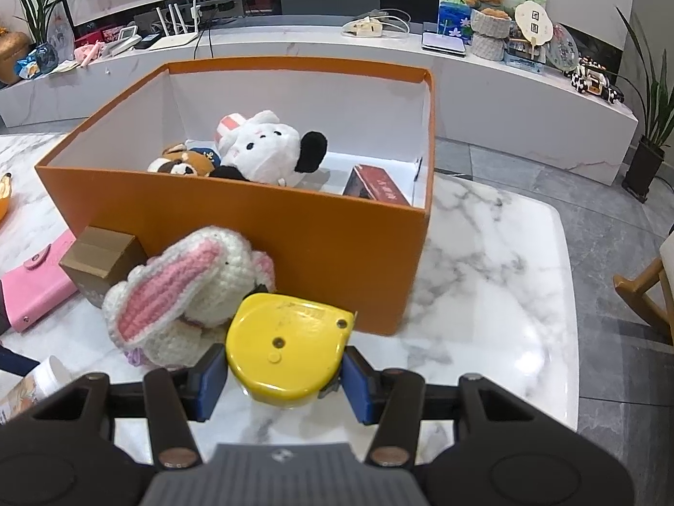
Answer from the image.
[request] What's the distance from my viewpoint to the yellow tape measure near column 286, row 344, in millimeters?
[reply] 138 mm, roughly.
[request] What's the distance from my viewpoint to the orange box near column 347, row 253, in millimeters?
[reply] 193 mm, roughly.
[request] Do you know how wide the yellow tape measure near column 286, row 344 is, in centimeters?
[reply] 4.5 cm wide.
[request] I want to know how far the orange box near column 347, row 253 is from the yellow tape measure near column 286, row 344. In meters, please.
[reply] My estimate is 0.074 m.
